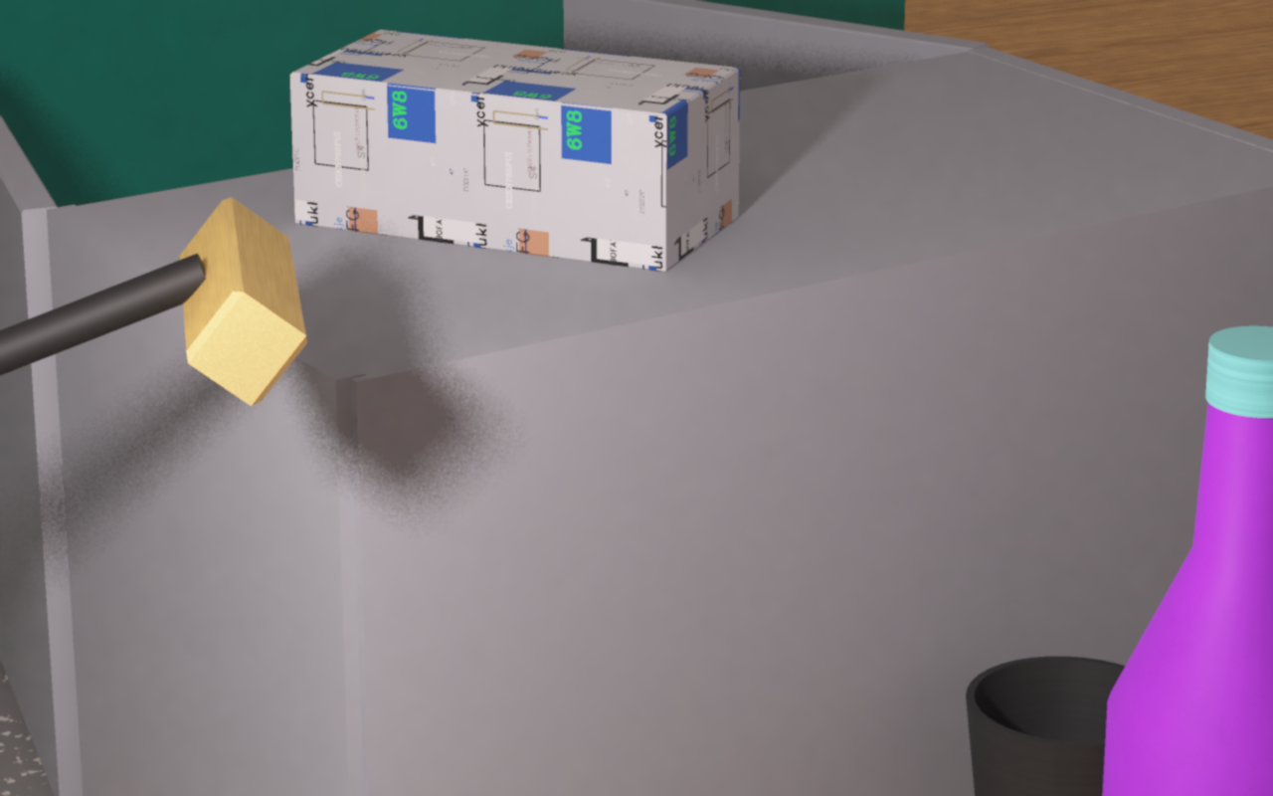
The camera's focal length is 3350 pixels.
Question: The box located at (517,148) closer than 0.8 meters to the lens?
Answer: no

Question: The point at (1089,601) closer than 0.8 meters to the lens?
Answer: no

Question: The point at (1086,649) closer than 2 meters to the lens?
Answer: yes

